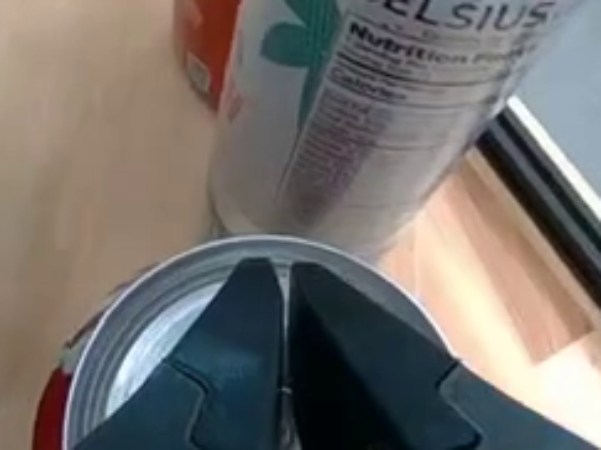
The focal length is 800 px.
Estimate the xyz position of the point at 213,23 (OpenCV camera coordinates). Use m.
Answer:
(-0.024, -0.057, 0.220)

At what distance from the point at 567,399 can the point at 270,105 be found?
0.301 metres

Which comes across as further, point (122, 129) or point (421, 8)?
point (122, 129)

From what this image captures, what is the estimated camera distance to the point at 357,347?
0.081 m

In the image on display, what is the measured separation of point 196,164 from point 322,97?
121mm

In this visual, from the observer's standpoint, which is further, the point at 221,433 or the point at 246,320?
the point at 246,320

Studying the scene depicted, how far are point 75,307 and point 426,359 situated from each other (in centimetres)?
17.0

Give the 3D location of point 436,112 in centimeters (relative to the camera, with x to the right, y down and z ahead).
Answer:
(2.2, -1.9, 13.6)

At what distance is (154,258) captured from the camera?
23.9cm

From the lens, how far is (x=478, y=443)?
63 millimetres

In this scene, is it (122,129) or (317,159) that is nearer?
(317,159)

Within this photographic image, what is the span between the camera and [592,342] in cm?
41.6

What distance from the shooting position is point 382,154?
150 millimetres

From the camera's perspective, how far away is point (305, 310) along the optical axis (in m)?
0.093

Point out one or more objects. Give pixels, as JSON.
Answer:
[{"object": "silver-topped can", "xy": [144, 344]}]

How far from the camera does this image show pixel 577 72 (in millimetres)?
1589

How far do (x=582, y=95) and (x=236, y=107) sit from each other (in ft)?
4.986

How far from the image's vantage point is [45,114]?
0.826 feet
